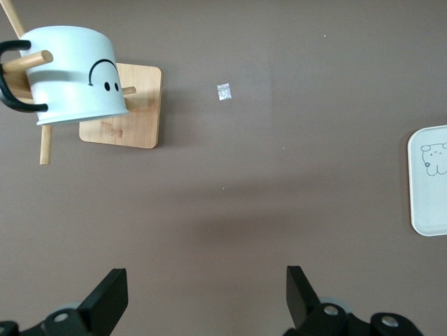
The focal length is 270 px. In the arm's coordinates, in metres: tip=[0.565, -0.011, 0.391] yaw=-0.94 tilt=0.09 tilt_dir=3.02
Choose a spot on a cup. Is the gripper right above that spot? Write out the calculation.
Cup: at (73, 73)
Where the gripper would land: (233, 171)
Error right in the image ~ -0.143 m
Error up in the image ~ 0.143 m
Image right, in the arm's axes = (cos(yaw), sin(yaw)) = (cos(-0.94), sin(-0.94)) = (0.590, -0.808)
Image up, in the arm's axes = (-sin(yaw), cos(yaw)) = (0.808, 0.590)
Move = error right * image right + error up * image up = -0.143 * (0.590, -0.808) + 0.143 * (0.808, 0.590) = (0.031, 0.200) m
Goal = tip + move = (0.565, -0.011) + (0.031, 0.200) = (0.596, 0.189) m
Distance to move = sqrt(0.031**2 + 0.200**2) = 0.202 m
Lined up (within 0.02 m)? 0.202 >= 0.02, so no
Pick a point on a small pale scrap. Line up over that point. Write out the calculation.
Small pale scrap: at (224, 91)
Where the gripper would land: (233, 171)
Error right in the image ~ -0.017 m
Error up in the image ~ 0.157 m
Image right, in the arm's axes = (cos(yaw), sin(yaw)) = (cos(-0.94), sin(-0.94)) = (0.590, -0.808)
Image up, in the arm's axes = (-sin(yaw), cos(yaw)) = (0.808, 0.590)
Move = error right * image right + error up * image up = -0.017 * (0.590, -0.808) + 0.157 * (0.808, 0.590) = (0.117, 0.106) m
Goal = tip + move = (0.565, -0.011) + (0.117, 0.106) = (0.682, 0.095) m
Distance to move = sqrt(0.117**2 + 0.106**2) = 0.158 m
Lined up to begin with (within 0.02 m)? 0.158 >= 0.02, so no
